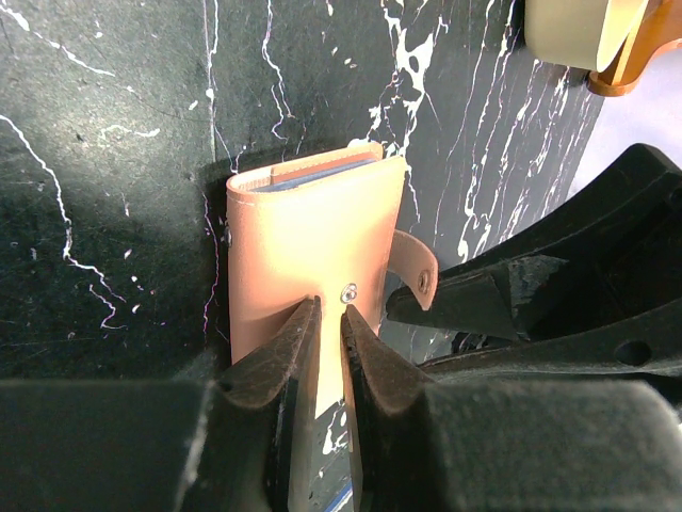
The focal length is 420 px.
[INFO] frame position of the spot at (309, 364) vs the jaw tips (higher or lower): Lower.
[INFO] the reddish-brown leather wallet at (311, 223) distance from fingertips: 4 cm.
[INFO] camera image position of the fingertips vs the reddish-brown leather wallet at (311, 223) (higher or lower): Lower.
